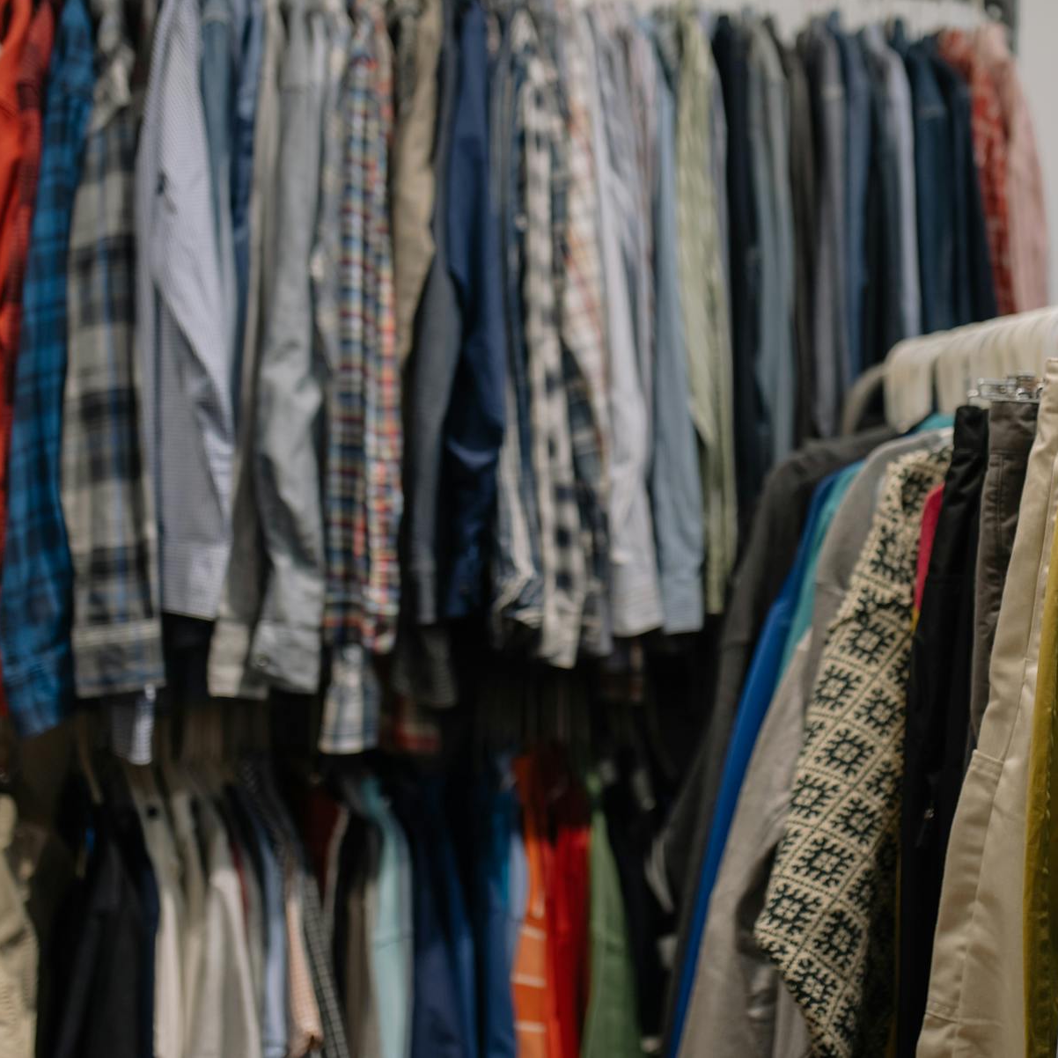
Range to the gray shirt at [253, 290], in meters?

Roughly 1.659 m

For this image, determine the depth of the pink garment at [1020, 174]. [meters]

Roughly 1.939 m

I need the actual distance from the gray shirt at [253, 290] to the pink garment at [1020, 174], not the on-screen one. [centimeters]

Roughly 103.7 cm

